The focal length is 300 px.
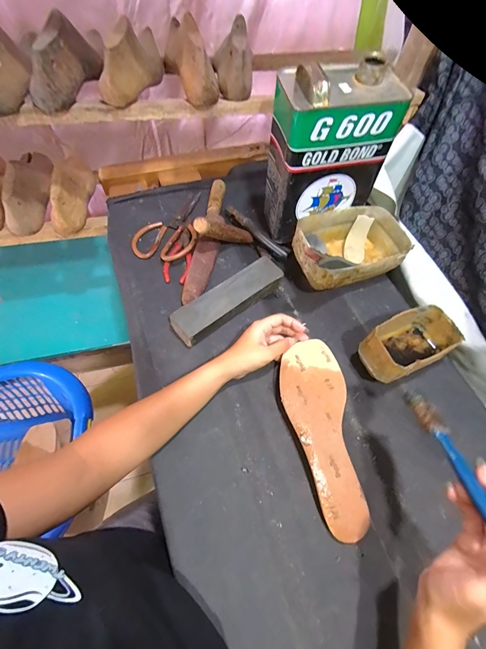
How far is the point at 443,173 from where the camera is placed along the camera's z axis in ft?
1.98

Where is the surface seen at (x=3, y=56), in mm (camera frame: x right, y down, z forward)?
(-316, -353, 399)

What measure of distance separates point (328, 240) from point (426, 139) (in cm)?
27.7

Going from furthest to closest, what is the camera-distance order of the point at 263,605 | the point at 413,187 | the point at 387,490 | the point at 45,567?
the point at 413,187 → the point at 387,490 → the point at 263,605 → the point at 45,567

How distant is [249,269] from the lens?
0.50 metres

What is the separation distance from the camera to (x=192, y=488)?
14.41 inches

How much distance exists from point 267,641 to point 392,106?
2.060 ft

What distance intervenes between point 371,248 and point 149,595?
1.923 ft

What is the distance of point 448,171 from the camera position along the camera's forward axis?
0.60 metres

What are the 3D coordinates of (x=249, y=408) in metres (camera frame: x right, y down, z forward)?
(0.010, 0.117, 0.425)

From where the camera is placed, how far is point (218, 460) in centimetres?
38.5

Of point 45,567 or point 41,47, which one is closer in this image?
point 45,567

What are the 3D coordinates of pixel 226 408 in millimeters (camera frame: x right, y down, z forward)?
(-23, 116, 419)

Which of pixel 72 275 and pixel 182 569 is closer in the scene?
pixel 182 569

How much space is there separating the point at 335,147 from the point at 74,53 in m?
0.39

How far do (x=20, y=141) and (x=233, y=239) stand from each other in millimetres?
622

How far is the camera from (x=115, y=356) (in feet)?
3.50

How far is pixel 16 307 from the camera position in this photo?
787mm

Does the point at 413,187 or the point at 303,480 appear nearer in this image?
the point at 303,480

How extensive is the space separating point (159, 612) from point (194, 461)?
15.4cm

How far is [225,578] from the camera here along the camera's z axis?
32.4cm

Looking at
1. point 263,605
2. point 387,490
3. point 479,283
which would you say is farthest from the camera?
point 479,283

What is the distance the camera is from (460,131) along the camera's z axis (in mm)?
570
